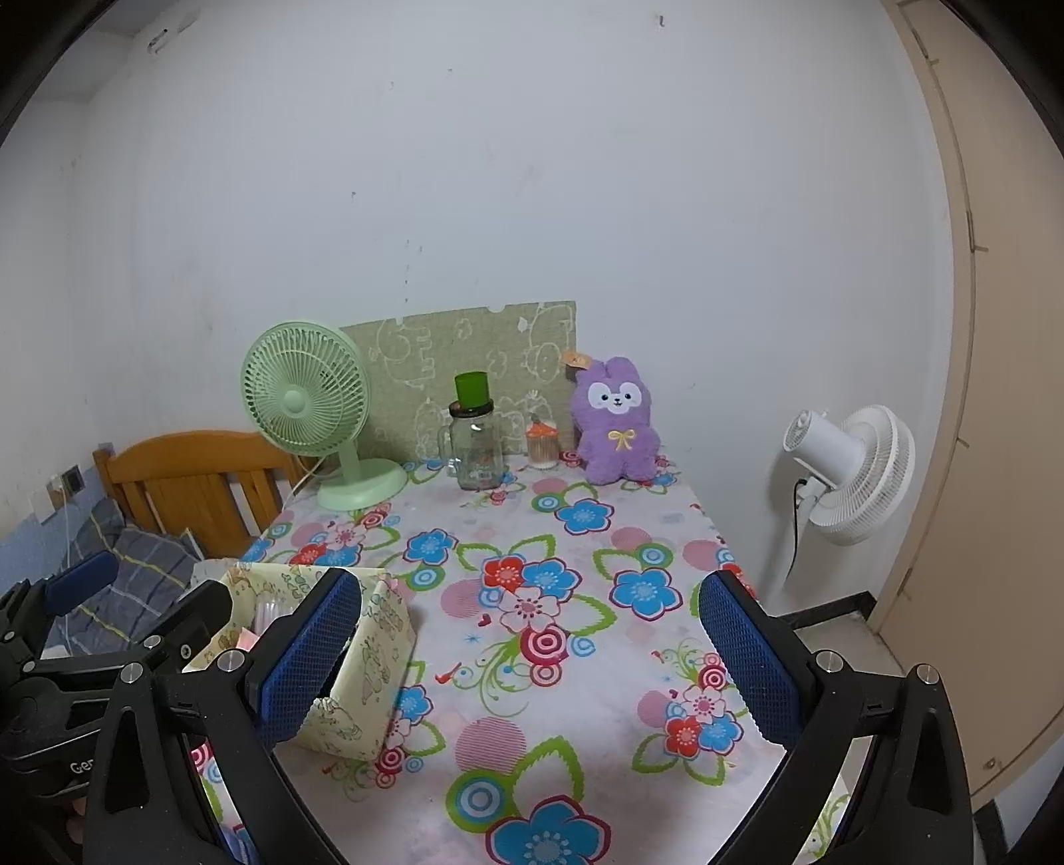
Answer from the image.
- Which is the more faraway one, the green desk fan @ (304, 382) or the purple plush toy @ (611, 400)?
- the purple plush toy
